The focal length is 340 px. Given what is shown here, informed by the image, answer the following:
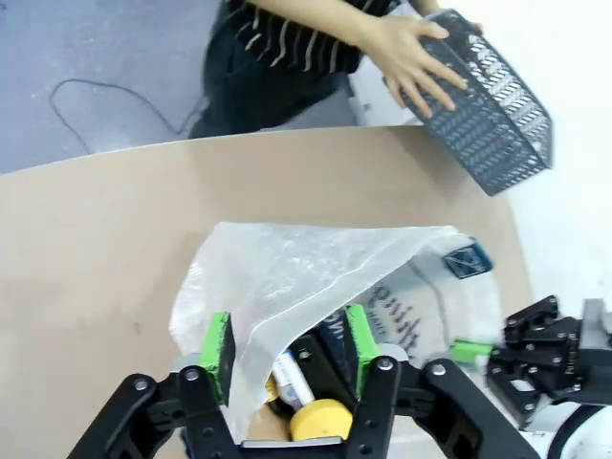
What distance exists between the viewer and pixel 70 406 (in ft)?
0.814

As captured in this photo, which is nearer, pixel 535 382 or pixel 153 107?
pixel 535 382

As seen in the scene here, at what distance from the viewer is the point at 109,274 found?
0.302 meters

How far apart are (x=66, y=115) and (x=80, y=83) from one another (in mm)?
168

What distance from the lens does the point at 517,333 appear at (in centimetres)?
24.1

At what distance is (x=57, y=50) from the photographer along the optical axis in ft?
3.473

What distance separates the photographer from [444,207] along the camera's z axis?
1.945 ft

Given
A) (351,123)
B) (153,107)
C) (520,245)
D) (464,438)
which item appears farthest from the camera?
(351,123)

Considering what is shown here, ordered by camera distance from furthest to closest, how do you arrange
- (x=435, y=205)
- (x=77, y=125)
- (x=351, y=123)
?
(x=351, y=123) > (x=77, y=125) > (x=435, y=205)

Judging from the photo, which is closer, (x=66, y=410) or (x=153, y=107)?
(x=66, y=410)

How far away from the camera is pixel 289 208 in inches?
16.81

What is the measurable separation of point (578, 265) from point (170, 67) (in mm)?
1865

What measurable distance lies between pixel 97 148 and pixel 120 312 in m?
1.133

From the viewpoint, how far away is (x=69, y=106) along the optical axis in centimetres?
107.4

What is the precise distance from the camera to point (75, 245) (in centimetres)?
28.8

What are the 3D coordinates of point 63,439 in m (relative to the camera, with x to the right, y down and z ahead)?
(-0.241, 0.186, 0.233)

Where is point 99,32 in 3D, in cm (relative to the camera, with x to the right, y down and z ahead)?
(-99.5, -99.8, 117.5)

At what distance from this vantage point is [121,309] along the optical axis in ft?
0.990

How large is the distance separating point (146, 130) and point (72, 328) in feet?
3.922

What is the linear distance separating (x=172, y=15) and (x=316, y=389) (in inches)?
72.58

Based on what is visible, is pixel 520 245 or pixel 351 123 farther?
pixel 351 123

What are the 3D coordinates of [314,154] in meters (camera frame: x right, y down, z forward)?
(0.002, -0.128, 0.465)

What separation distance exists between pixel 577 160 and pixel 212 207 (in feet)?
3.830
